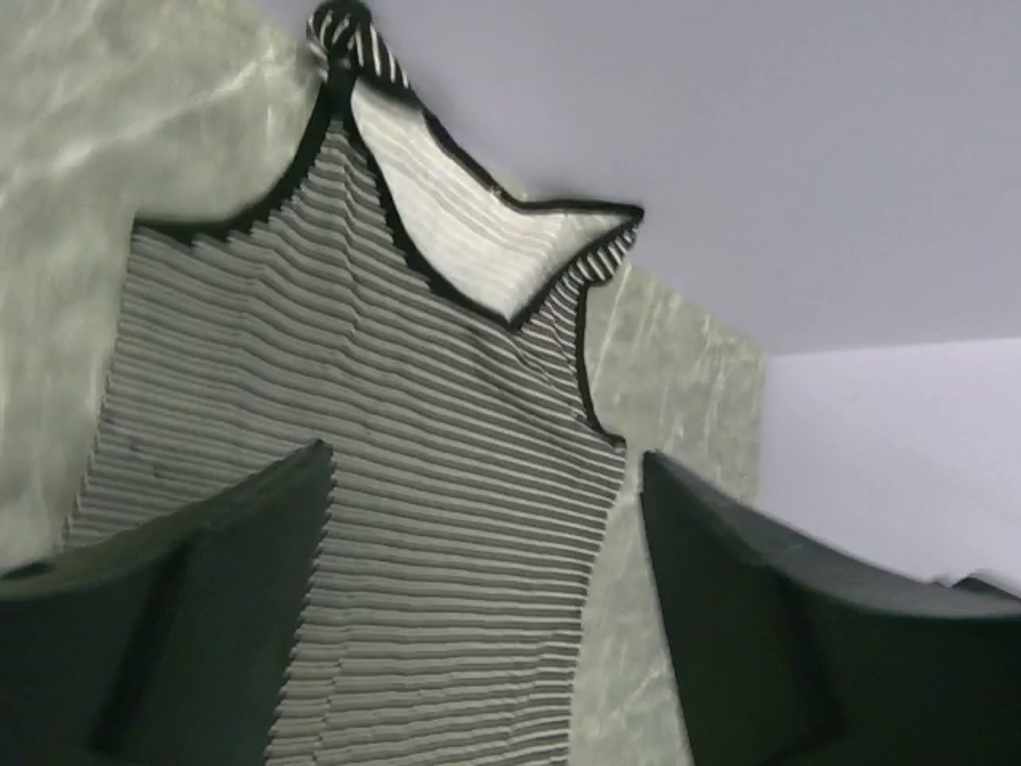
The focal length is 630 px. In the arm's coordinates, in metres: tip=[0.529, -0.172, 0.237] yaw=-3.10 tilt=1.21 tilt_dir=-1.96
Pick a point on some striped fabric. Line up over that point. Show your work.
Striped fabric: at (289, 323)
Going straight down, the gripper lands at: (157, 460)
Offset right in the picture ≈ 0.059 m
Offset up in the picture ≈ 0.077 m
Picture right, in the arm's axes = (cos(yaw), sin(yaw)) = (cos(-3.10), sin(-3.10)) = (-0.999, -0.042)
Picture up, in the arm's axes = (-sin(yaw), cos(yaw)) = (0.042, -0.999)
Move = offset right × picture right + offset up × picture up = 0.059 × (-0.999, -0.042) + 0.077 × (0.042, -0.999) = (-0.056, -0.079) m
New position = tip + move = (0.529, -0.172) + (-0.056, -0.079) = (0.473, -0.251) m
Length of the move = √((-0.056)² + (-0.079)²) = 0.097 m
Lined up already (within 0.02 m)? 0.097 ≥ 0.02, so no
